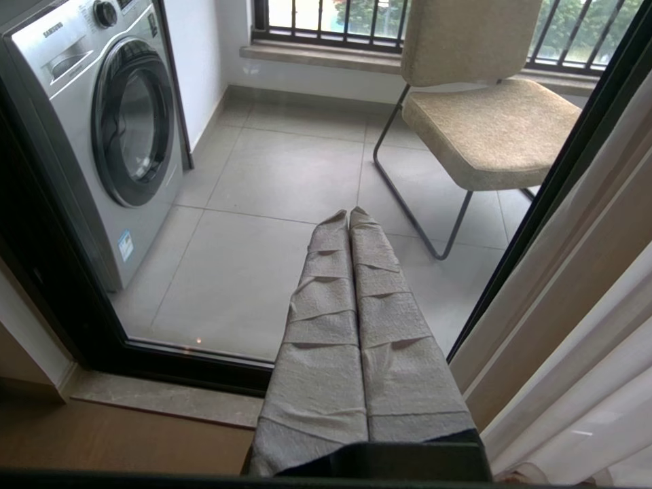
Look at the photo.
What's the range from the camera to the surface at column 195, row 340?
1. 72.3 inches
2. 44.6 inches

2.

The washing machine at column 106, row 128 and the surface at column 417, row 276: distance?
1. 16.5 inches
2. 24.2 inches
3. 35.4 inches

3.

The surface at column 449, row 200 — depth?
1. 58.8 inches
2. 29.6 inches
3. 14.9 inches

1.

